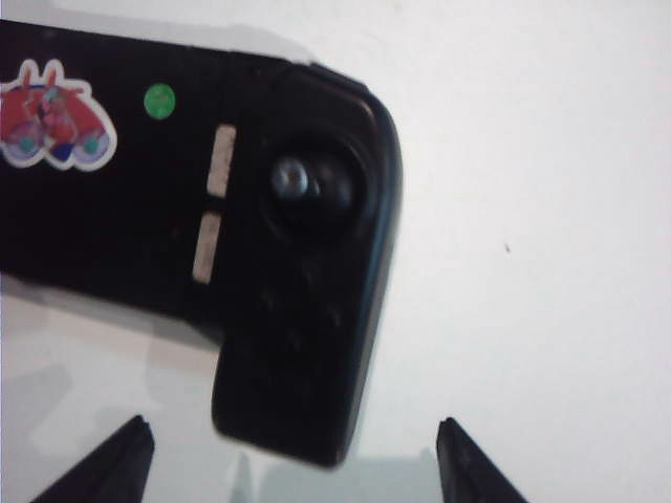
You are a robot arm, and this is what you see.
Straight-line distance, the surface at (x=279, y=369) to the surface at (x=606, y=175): 10 cm.
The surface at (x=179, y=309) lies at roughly 13 cm from the camera.
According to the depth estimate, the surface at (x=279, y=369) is 12 cm from the camera.
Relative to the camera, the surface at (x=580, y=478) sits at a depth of 15 cm.
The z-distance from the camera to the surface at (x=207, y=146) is 13 cm.
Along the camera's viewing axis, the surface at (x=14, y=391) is 19 cm out.
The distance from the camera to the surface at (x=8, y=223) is 14 cm.
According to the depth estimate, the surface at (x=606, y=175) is 13 cm from the camera.
